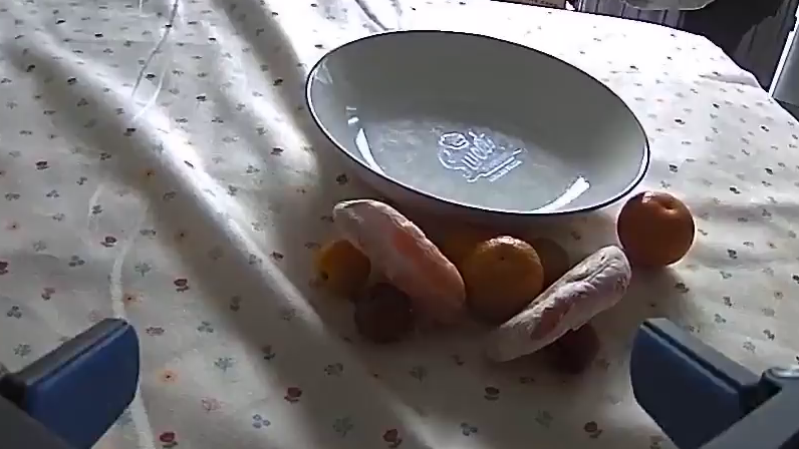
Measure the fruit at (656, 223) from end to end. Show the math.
Real span: about 4.1 cm
Edges: (656, 191), (656, 267)
Span in the image = 267 - 191 = 76 px
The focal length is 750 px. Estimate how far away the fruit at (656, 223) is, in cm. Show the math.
Depth = focal length * real span / span in the image = 750 * 4.1 / 76 = 40.5 cm
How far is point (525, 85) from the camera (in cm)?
50.6
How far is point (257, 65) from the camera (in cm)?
52.1
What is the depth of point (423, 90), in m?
0.497
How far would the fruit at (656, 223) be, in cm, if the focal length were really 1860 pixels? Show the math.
Depth = focal length * real span / span in the image = 1860 * 4.1 / 76 = 100.3 cm
